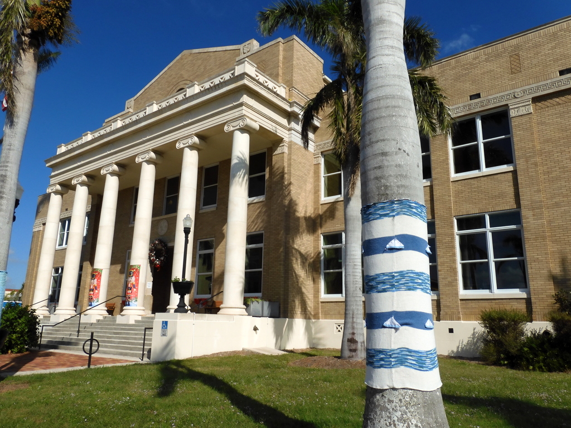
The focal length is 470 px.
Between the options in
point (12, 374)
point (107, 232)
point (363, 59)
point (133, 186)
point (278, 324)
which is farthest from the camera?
point (133, 186)

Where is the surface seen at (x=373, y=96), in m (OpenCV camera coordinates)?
(0.84, -1.12, 4.45)

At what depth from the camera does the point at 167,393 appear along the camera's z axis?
794 centimetres

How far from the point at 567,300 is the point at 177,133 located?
15.2 meters

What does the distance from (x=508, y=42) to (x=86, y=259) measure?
23578mm

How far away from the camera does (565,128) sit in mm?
14695

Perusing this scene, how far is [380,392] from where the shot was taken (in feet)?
12.4

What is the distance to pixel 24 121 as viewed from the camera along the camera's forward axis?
9.81 m

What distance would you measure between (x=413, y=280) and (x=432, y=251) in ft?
43.5

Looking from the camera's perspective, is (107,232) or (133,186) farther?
(133,186)

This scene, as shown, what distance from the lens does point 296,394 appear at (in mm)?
7797

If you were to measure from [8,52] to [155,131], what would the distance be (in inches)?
416

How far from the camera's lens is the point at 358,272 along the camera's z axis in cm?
1246

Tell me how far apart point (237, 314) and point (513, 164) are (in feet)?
34.2

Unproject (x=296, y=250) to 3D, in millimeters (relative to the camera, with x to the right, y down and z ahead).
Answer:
(447, 1428, 18281)

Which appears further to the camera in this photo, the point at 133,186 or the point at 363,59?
the point at 133,186

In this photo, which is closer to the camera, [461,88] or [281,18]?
[281,18]

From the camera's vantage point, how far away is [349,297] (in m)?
12.5

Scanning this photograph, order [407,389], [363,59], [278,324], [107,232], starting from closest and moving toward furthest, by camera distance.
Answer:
1. [407,389]
2. [363,59]
3. [278,324]
4. [107,232]

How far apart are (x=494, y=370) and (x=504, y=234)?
530 cm

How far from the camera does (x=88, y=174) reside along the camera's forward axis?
2391 centimetres

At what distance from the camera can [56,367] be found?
39.0ft

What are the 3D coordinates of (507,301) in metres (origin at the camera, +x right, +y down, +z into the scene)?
(6.90, 2.72, 14.55)
